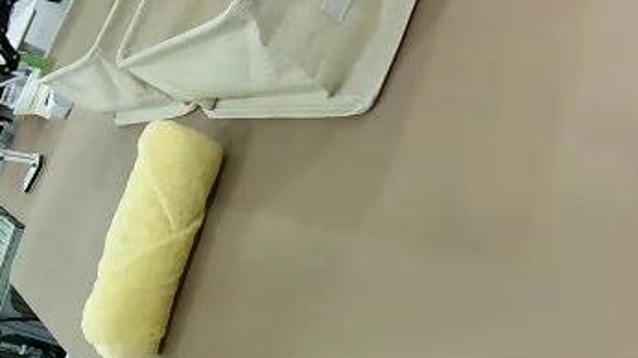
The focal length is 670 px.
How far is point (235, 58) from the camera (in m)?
0.47
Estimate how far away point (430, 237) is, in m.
0.39
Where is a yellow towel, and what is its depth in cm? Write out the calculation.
Pixel: (163, 205)
Edge pixels: (110, 231), (187, 257)
Apparent span = √((187 − 110)² + (257 − 231)²) = 81 px
True span ≈ 7.6 cm
Distance = focal length × true span ÷ apparent span = 670 × 7.6 ÷ 81 = 62.9 cm
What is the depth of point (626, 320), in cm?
27.5
